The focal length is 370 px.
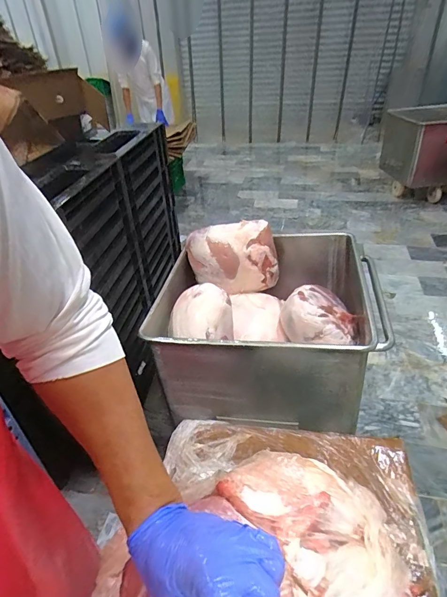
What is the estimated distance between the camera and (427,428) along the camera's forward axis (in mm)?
1406

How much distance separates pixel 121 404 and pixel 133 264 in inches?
45.81

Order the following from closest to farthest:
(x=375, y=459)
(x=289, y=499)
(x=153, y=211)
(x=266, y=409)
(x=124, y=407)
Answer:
(x=124, y=407) < (x=289, y=499) < (x=375, y=459) < (x=266, y=409) < (x=153, y=211)

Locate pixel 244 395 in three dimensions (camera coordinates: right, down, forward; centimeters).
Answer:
(6.3, 28.9, 109.6)

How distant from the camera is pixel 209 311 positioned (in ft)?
3.771

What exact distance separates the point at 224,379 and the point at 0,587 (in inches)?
32.71

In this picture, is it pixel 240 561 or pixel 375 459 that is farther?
pixel 375 459

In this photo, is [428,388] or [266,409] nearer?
[266,409]

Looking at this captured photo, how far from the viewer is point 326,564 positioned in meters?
0.354

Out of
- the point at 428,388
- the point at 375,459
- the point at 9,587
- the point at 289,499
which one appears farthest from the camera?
the point at 428,388

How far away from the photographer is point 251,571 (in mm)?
294

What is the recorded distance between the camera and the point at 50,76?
1.386m

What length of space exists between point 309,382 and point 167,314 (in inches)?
24.84

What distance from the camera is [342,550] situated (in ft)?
1.227

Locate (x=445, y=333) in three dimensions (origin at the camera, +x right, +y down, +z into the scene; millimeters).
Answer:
(1079, 172, 1777)

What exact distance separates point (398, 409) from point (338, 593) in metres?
1.316

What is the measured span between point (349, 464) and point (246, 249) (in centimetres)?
84.6

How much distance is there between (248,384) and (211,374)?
110 mm

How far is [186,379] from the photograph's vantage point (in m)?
1.118

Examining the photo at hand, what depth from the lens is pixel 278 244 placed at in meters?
1.556

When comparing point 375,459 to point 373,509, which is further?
point 375,459

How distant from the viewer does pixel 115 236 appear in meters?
1.403

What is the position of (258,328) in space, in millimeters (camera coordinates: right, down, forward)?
(124, 104, 1278)
